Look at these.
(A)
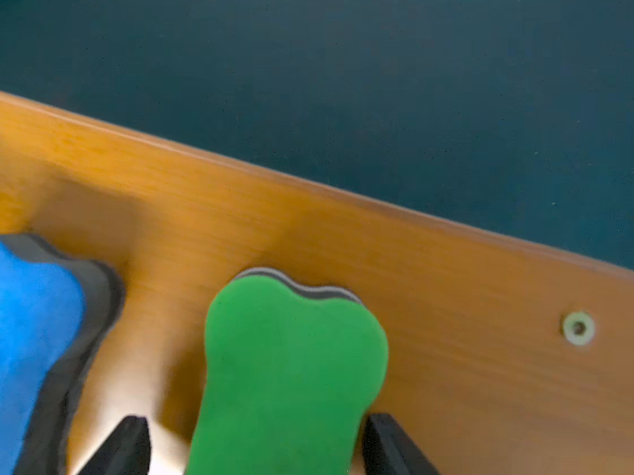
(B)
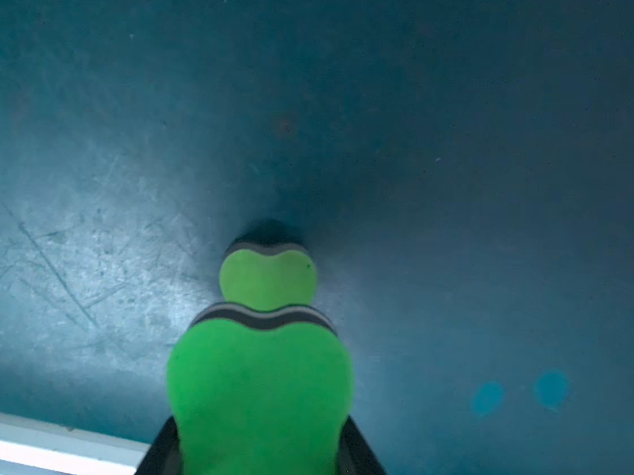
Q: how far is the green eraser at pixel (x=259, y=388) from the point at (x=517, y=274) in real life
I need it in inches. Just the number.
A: 5.6
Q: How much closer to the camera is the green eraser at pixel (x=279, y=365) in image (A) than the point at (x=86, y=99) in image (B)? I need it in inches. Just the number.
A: 2.1
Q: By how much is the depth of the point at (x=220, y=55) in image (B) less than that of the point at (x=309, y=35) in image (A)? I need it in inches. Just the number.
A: 4.2
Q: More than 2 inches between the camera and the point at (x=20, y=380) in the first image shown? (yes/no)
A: yes
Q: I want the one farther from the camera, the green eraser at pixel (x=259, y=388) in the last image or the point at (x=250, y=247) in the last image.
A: point at (x=250, y=247) in the last image
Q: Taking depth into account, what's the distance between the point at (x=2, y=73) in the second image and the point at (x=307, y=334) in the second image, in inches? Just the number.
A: 5.8
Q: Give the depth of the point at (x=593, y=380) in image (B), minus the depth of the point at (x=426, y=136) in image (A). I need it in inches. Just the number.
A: -2.1
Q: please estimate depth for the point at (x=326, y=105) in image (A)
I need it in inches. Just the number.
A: 9.8
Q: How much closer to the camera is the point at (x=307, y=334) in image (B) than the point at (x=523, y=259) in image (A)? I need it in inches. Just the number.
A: 1.1
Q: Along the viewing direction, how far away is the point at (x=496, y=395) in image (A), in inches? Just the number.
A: 4.3
